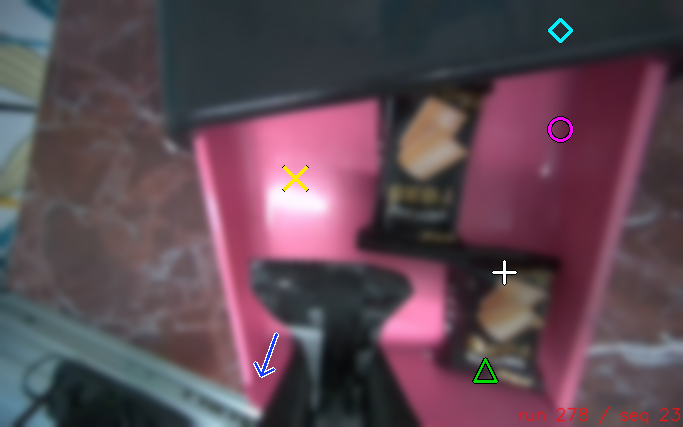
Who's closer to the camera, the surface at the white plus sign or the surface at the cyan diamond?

the surface at the cyan diamond

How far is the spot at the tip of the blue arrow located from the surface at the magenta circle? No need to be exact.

8 inches

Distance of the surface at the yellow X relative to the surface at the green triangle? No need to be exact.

6 inches

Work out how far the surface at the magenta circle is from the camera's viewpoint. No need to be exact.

4 inches

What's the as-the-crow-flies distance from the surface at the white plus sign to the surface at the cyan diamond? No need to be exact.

4 inches

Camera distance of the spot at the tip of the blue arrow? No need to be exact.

6 inches

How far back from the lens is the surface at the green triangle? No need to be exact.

5 inches

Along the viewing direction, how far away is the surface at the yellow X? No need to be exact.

5 inches

